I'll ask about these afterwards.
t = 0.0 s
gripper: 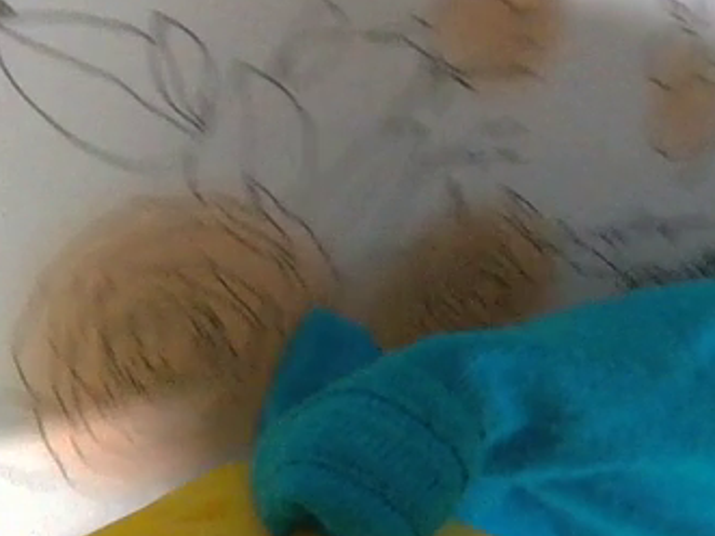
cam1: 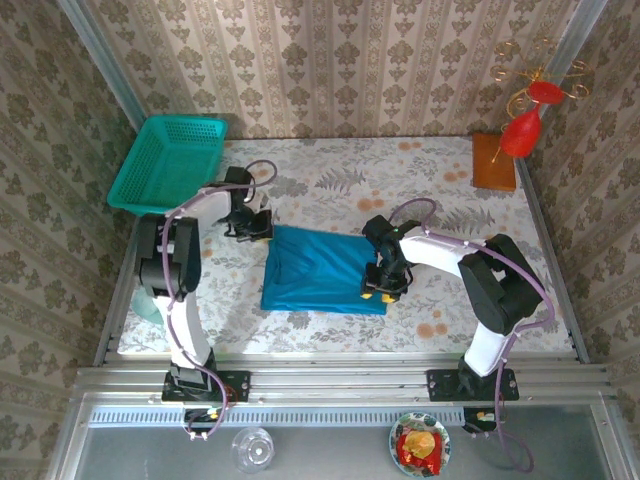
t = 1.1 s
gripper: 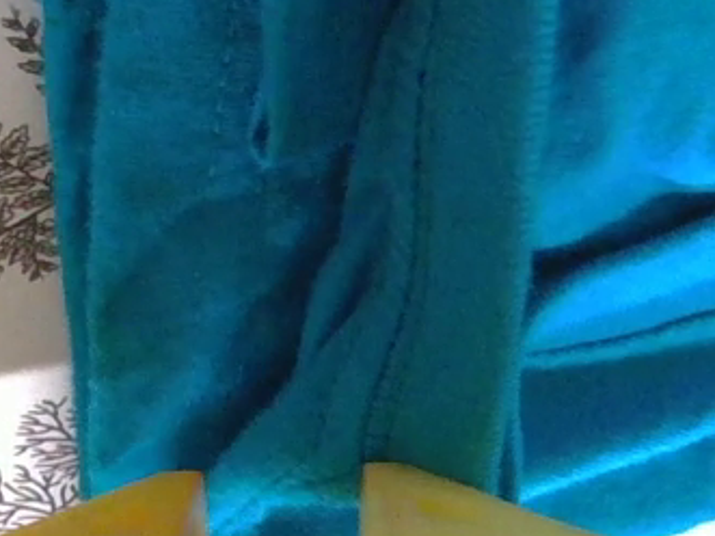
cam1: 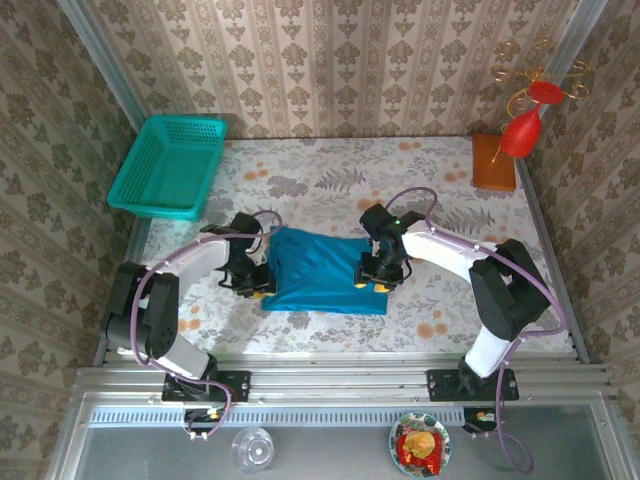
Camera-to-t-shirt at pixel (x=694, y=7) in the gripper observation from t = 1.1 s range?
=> 0.088 meters
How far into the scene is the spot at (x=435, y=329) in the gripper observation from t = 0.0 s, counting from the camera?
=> 0.121 meters
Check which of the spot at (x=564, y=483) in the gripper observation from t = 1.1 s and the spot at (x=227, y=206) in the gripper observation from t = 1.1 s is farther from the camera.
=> The spot at (x=564, y=483) in the gripper observation from t = 1.1 s
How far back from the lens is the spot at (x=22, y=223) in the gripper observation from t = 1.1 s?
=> 0.090 meters
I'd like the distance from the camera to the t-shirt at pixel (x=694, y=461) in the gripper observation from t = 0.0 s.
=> 0.124 meters
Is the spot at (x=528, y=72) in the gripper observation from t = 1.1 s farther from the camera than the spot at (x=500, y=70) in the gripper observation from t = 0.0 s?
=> No
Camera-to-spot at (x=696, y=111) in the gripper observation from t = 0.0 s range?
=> 0.128 meters
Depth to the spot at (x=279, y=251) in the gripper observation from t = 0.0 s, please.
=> 0.105 meters
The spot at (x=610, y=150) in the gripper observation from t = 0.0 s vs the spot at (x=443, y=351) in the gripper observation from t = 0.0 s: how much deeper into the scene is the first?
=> 0.025 meters
